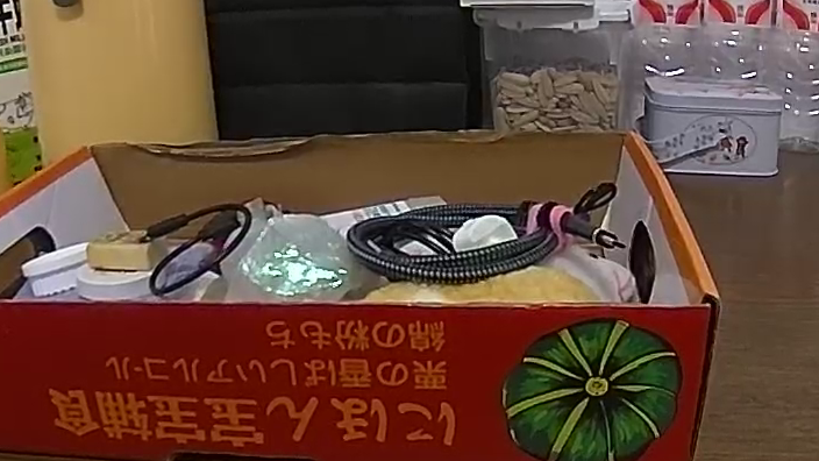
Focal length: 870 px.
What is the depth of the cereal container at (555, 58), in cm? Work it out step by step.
True span ≈ 10.1 cm
Edge pixels: (486, 62), (619, 62)
Span in the image = 619 − 486 = 133 px
Depth = focal length × true span ÷ span in the image = 870 × 10.1 ÷ 133 = 66.1 cm
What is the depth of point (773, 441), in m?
0.31
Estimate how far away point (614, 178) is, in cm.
47.3
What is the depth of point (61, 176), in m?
0.47
